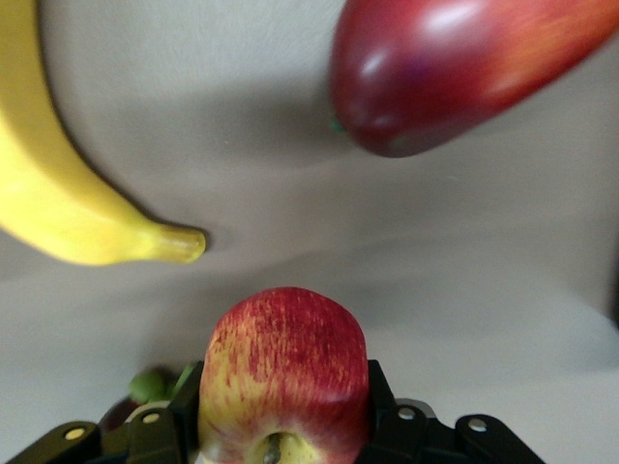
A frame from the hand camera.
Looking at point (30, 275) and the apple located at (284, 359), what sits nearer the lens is the apple located at (284, 359).
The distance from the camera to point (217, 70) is 15.4 centimeters.
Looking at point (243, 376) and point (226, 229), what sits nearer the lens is point (243, 376).
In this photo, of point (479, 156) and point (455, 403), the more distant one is point (455, 403).
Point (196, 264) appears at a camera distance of 19.9 centimeters.
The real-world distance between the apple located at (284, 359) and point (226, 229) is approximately 8.6 centimeters.
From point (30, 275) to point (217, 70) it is 15.3 centimeters.
